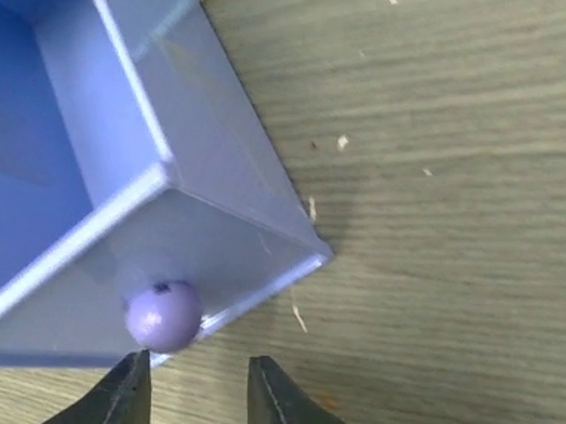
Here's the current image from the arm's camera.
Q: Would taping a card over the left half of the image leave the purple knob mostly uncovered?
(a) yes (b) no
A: b
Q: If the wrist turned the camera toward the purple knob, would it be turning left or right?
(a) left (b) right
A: a
